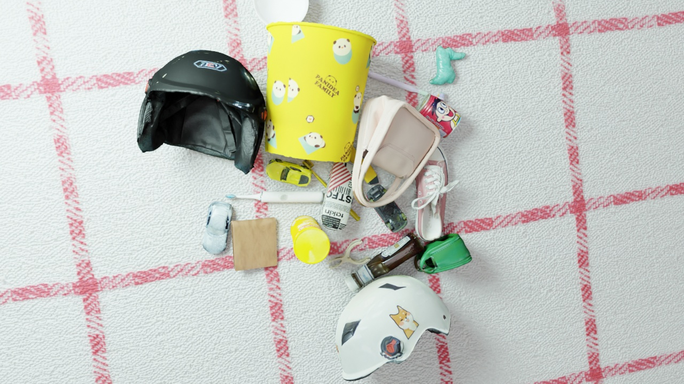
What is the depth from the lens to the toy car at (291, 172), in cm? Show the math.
Edges: (266, 166), (311, 179)
Real span across the view ≈ 10.6 cm
Span in the image = √((311 − 266)² + (179 − 166)²) = 47 px
Focal length ≈ 490 px
Depth = focal length × real span / span in the image = 490 × 10.6 / 47 = 110.5 cm
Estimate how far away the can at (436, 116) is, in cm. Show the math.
Edges: (421, 99), (455, 128)
Real span across the view ≈ 10.3 cm
Span in the image = √((455 − 421)² + (128 − 99)²) = 45 px
Depth = focal length × real span / span in the image = 490 × 10.3 / 45 = 112.2 cm
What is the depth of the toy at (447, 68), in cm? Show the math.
Edges: (450, 47), (442, 84)
Real span across the view ≈ 8.9 cm
Span in the image = √((450 − 442)² + (84 − 47)²) = 38 px
Depth = focal length × real span / span in the image = 490 × 8.9 / 38 = 114.8 cm
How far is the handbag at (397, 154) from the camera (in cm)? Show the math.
Edges: (383, 95), (383, 205)
Real span across the view ≈ 24.0 cm
Span in the image = 205 − 95 = 110 px
Depth = focal length × real span / span in the image = 490 × 24.0 / 110 = 106.9 cm
